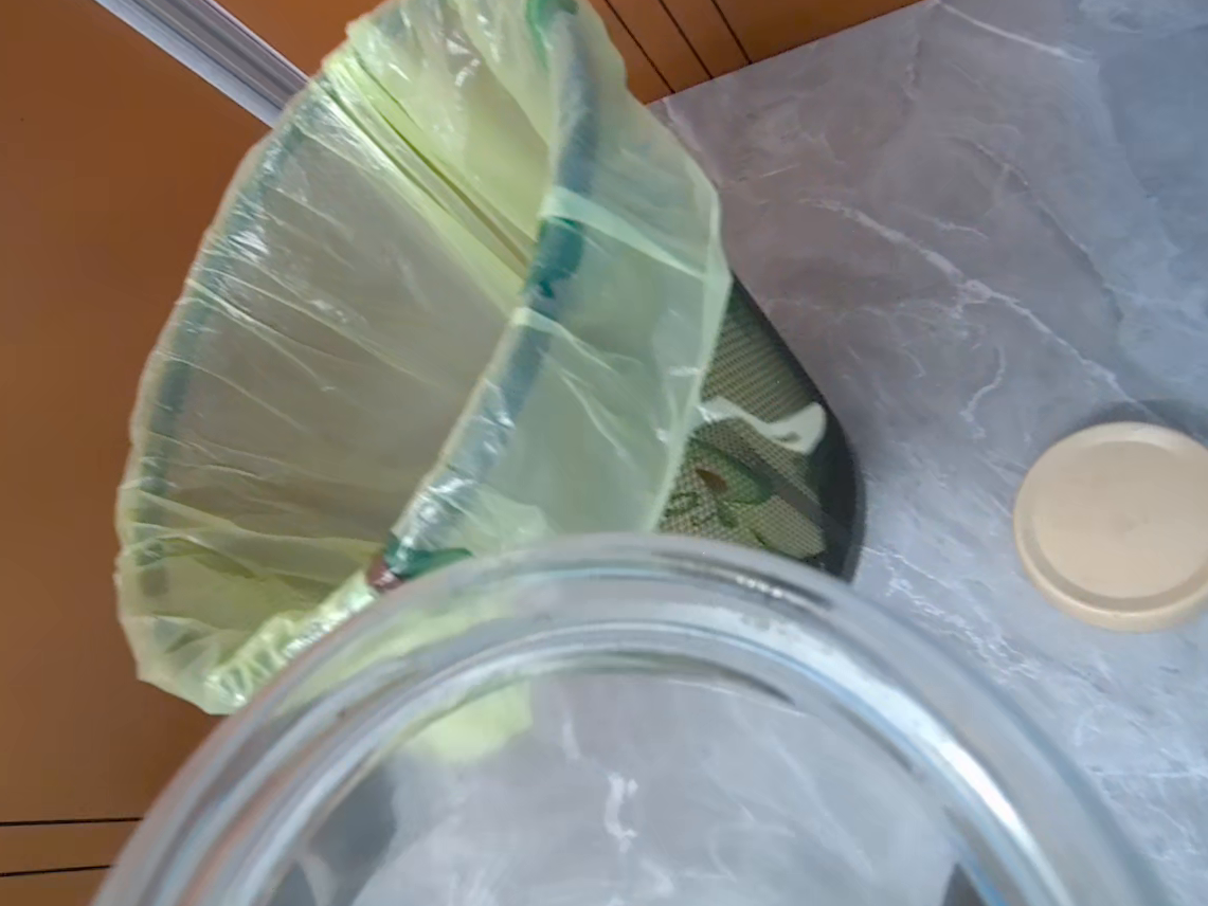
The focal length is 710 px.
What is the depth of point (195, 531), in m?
0.268
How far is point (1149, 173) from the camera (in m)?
0.348
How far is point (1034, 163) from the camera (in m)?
0.384
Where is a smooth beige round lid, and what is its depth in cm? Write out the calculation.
Pixel: (1128, 518)
Edge pixels: (1129, 422), (1129, 631)
Size in pixels = 631 - 422 = 209 px
Real size ≈ 8.2 cm
Depth = focal length × real size / size in pixels = 710 × 8.2 / 209 = 27.9 cm
